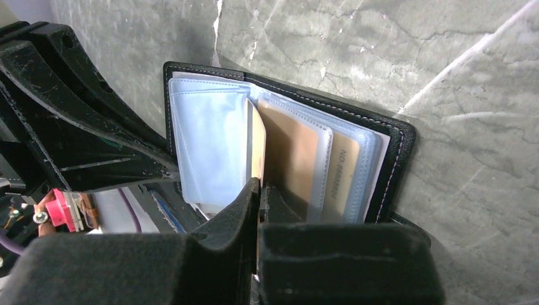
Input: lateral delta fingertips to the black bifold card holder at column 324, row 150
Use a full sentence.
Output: The left/right displacement of the black bifold card holder relative to the tool tip is 2.9 cm to the right.
